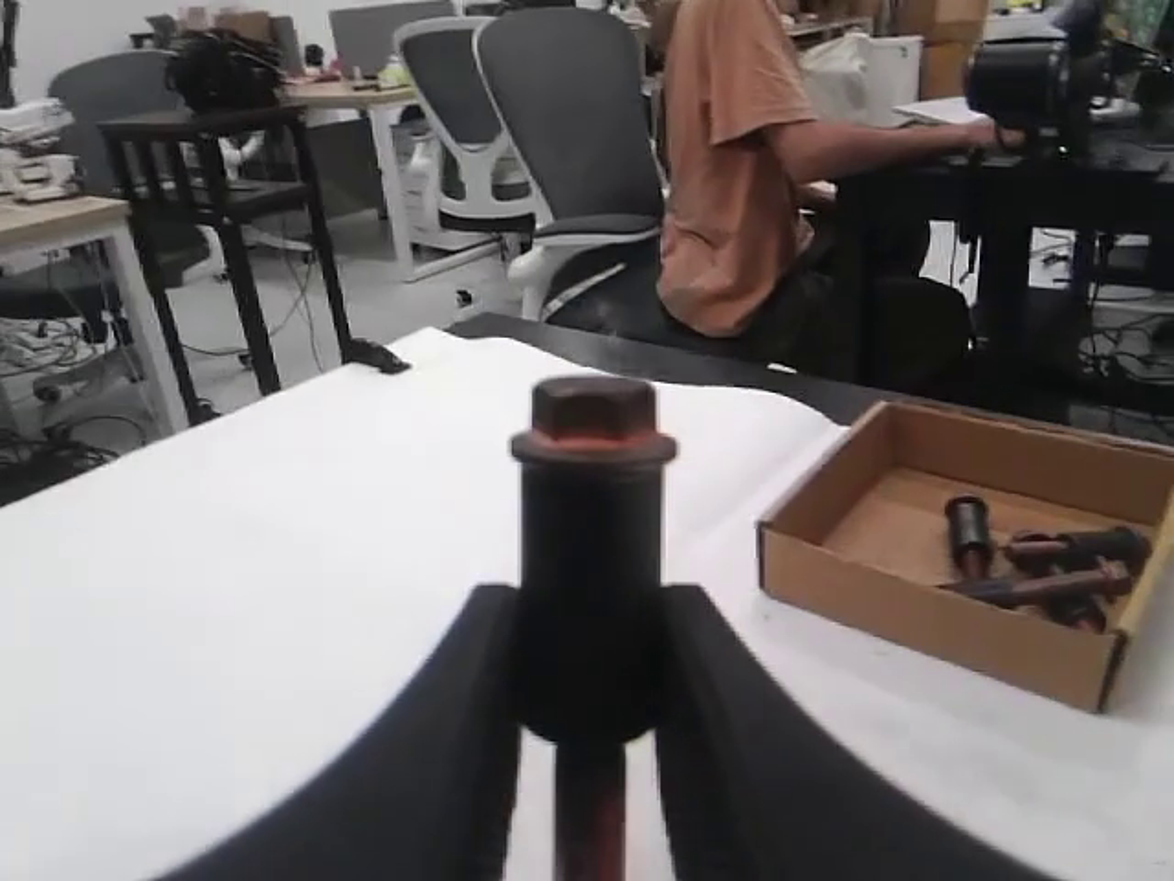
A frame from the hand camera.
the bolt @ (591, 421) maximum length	1.5 cm
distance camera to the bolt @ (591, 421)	11.0 cm
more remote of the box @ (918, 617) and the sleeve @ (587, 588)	the box
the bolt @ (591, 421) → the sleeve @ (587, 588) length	2.0 cm
